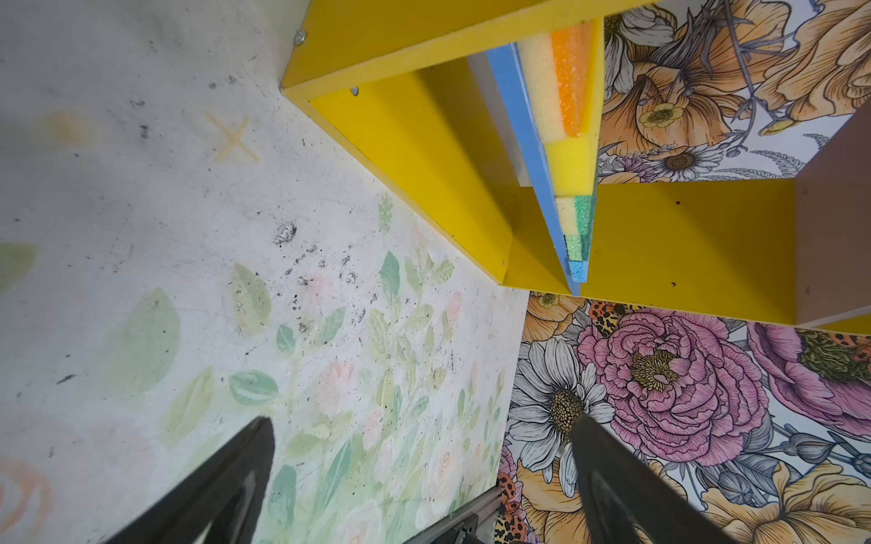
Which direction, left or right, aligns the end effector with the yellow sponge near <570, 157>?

Right

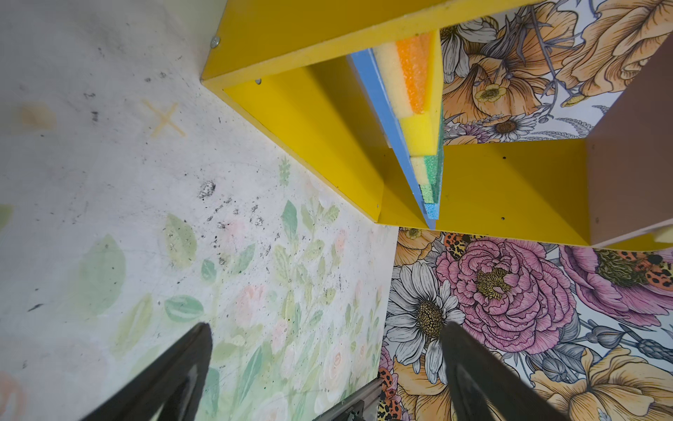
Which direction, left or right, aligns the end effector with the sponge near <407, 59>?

Right

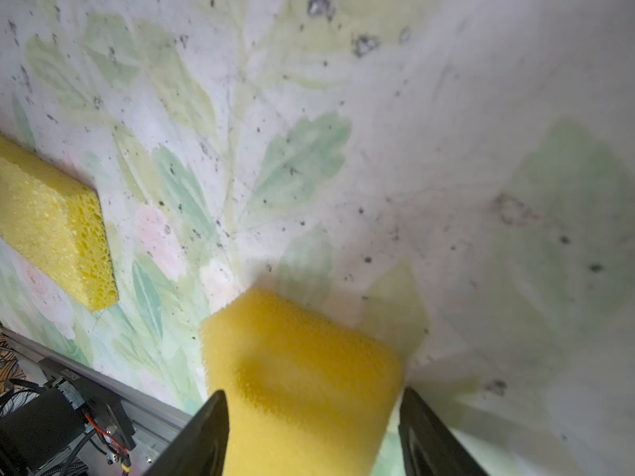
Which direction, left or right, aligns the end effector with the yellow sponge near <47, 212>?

Left

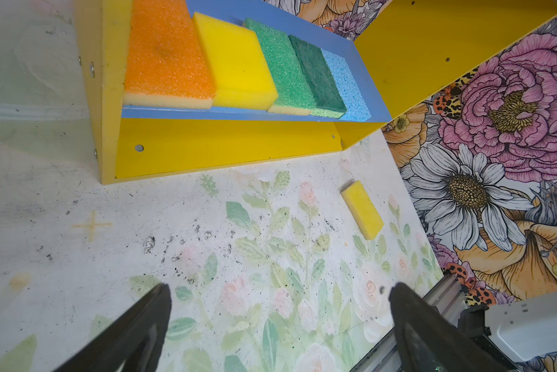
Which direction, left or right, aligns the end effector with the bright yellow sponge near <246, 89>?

Left

